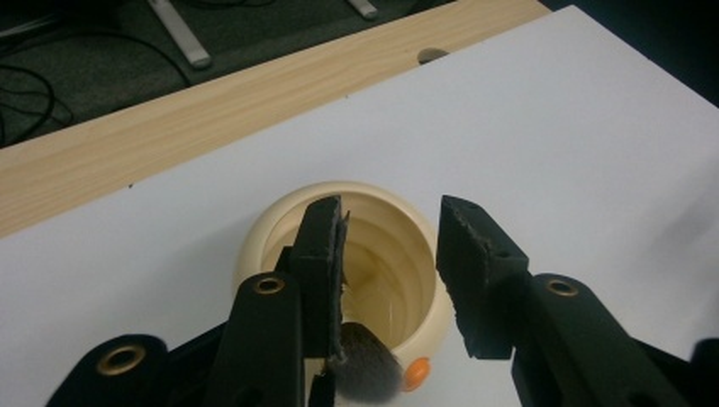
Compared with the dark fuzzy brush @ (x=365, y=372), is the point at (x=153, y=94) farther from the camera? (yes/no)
yes

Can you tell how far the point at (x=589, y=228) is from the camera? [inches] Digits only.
12.7

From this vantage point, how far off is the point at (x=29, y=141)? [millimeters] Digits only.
302

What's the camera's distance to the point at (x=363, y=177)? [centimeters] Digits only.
31.1

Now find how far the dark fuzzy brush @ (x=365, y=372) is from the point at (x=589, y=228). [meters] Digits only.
0.288

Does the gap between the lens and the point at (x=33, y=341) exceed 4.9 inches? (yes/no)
yes

